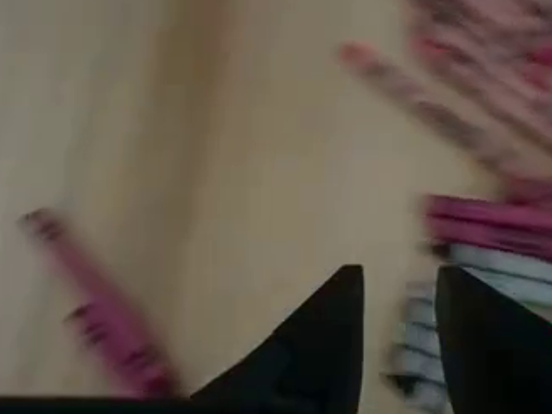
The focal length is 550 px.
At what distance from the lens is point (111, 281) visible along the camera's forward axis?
21.6 centimetres

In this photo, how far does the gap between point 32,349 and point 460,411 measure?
17.4cm

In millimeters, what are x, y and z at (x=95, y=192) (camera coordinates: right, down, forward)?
(-70, -6, 225)

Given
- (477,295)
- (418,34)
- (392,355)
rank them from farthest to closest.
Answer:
(418,34), (392,355), (477,295)

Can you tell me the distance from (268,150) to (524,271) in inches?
4.29

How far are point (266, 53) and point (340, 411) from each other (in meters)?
0.188

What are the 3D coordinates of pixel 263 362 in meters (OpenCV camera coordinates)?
(-0.001, 0.019, 0.067)

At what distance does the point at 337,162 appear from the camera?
0.707ft

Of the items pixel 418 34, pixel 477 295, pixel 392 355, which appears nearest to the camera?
pixel 477 295

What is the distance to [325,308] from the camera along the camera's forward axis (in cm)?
8.3

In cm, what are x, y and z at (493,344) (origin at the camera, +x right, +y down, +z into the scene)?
(3.0, 1.9, 7.2)

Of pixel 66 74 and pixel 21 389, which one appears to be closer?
pixel 21 389

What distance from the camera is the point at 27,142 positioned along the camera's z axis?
0.234m

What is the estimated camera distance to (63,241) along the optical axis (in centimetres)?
21.7

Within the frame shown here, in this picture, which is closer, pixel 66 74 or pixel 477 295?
pixel 477 295

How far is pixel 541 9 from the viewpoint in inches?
8.39

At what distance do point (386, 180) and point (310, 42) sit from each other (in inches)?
2.67

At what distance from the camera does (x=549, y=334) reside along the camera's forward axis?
0.231 ft

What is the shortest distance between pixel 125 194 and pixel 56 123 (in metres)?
0.043

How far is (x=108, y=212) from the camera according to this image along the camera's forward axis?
22.3 cm

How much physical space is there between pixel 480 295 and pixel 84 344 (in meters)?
0.167

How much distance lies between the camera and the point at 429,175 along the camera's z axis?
0.686 ft
